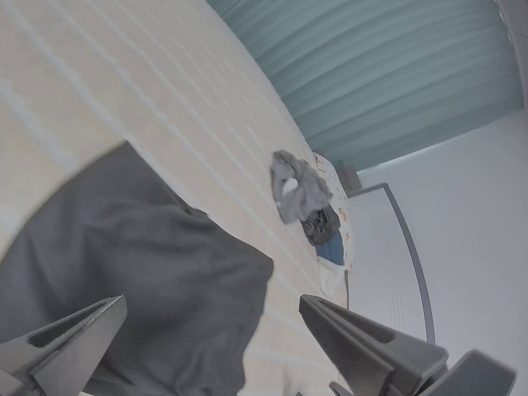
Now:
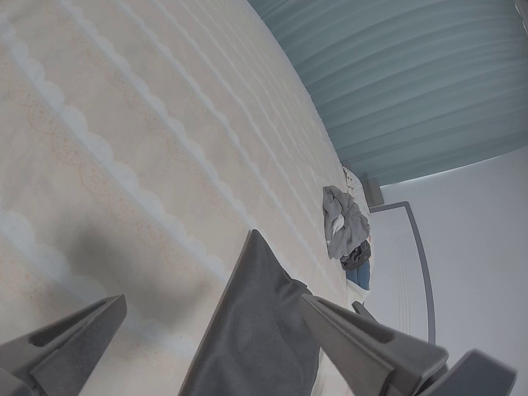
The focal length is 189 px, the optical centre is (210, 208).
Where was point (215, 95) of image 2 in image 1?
[111, 46]
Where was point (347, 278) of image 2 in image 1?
[318, 254]
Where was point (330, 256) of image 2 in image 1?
[284, 221]
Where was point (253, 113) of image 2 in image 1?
[160, 63]
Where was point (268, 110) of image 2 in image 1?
[188, 67]
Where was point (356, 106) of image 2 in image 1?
[325, 91]
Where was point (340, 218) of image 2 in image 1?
[291, 180]
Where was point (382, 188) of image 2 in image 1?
[359, 173]
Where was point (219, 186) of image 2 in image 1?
[89, 102]
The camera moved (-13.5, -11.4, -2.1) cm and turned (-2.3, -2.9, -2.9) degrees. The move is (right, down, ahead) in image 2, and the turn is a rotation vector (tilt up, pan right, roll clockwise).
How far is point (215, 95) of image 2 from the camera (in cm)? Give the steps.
Same point in image 1: (111, 46)
Lens distortion: too large to triangulate
Depth by eye ≈ 23.4 cm
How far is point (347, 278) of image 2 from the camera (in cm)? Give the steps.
Same point in image 1: (318, 254)
Lens distortion: too large to triangulate
Depth by eye ≈ 62.2 cm
